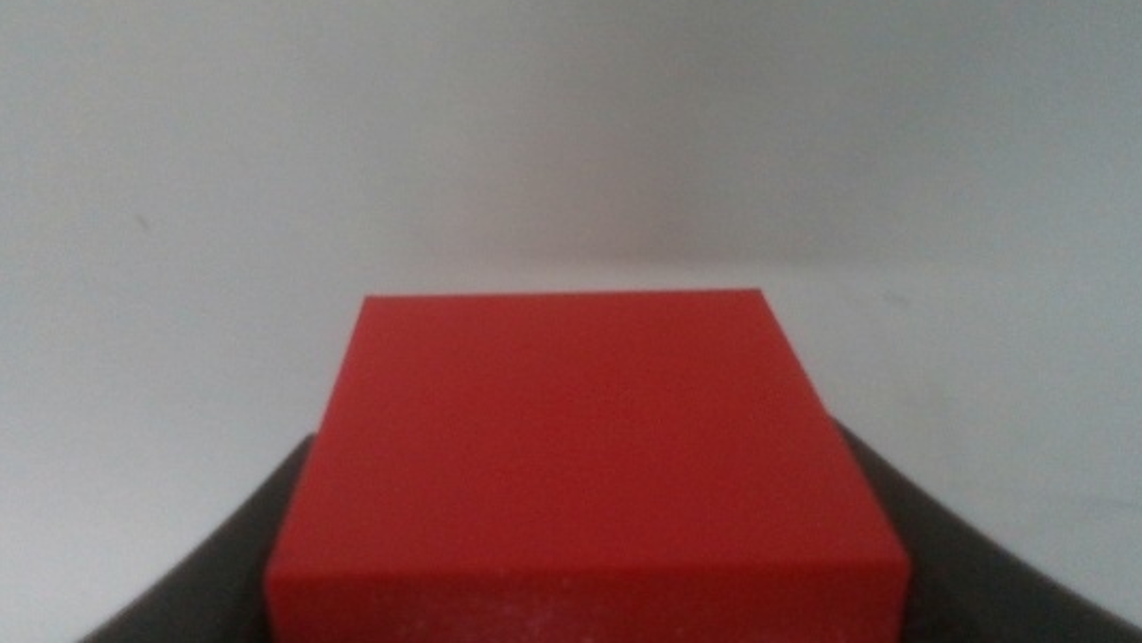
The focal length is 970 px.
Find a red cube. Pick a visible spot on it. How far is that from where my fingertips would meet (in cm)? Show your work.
Where the fingertips would meet: pixel (587, 494), depth: about 11.9 cm
Red cube: pixel (581, 482), depth: about 8.3 cm
Forward = object depth - fingertip depth = 8.3 - 11.9 = -3.6 cm
Right of the fingertips: about -0.2 cm
Down from the fingertips: about -1.0 cm
Straight-line distance = sqrt(forward^2 + right^2 + down^2) = sqrt((-3.6)^2 + (-0.2)^2 + (-1.0)^2) = 3.7 cm
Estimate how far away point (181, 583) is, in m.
0.08
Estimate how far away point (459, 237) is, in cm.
14.9
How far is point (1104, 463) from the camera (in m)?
0.17
